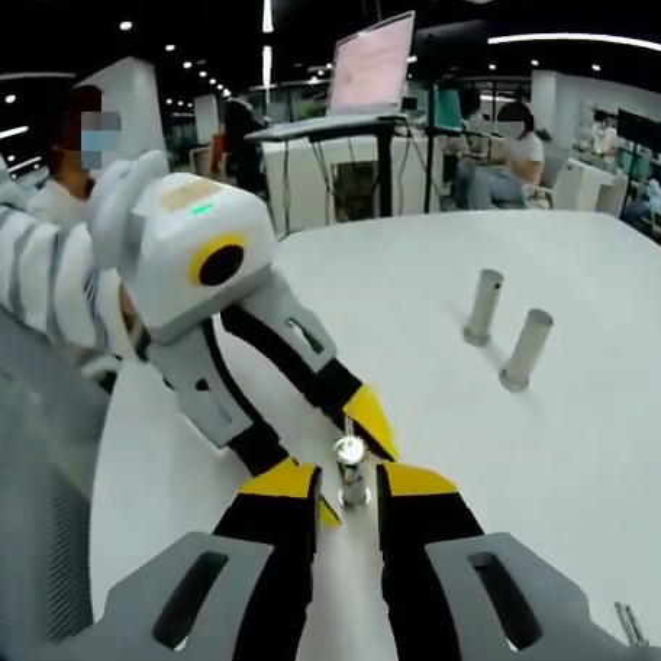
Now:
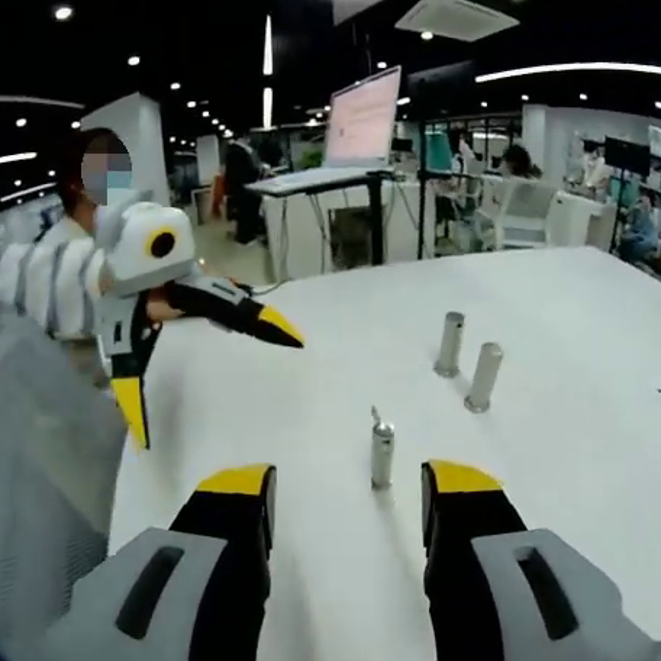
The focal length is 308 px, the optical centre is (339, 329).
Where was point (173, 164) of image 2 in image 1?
[170, 125]
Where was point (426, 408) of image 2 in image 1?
[458, 381]
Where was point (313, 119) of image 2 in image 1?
[315, 77]
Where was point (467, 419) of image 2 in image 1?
[503, 396]
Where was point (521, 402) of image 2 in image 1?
[559, 377]
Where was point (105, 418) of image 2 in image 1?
[85, 398]
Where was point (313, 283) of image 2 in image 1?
[321, 234]
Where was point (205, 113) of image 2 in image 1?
[202, 73]
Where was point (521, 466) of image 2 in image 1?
[563, 453]
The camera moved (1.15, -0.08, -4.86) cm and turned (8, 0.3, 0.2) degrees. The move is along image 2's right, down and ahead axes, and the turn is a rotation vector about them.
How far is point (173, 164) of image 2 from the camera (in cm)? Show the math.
Match in image 1: (170, 125)
Lens distortion: too large to triangulate
Depth by eye ≈ 402.1 cm
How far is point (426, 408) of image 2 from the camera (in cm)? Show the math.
Match in image 1: (458, 381)
Lens distortion: too large to triangulate
Depth by eye ≈ 26.3 cm
